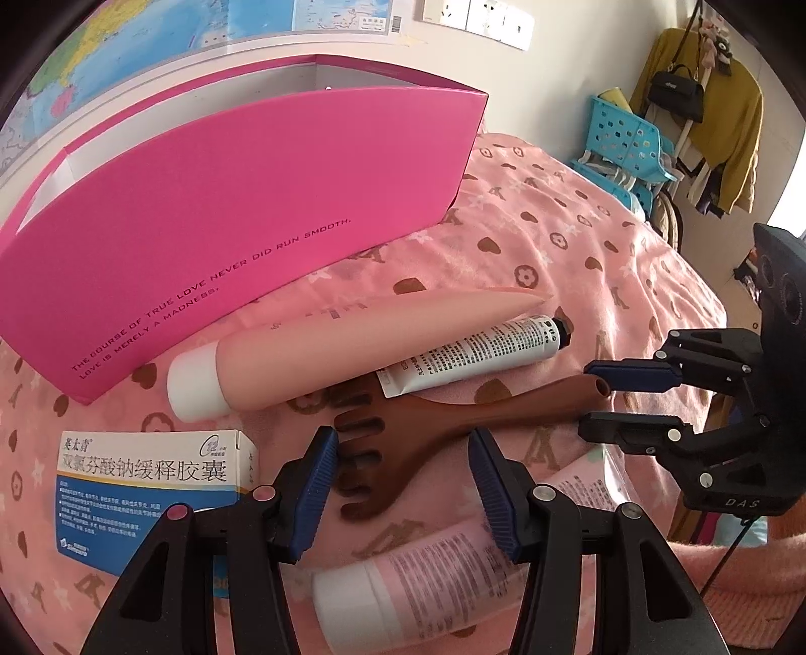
- Suppose scene points in front of the lens get negative z values. Which object's z is the minimum of the two, the brown wooden claw-shaped massager or the pink tube near (x=433, y=570)?
- The brown wooden claw-shaped massager.
- Scanning the image column by column from right to left, which do you reach first, the peach tube near (x=353, y=347) or the black cap near (x=563, y=333)?
- The black cap.
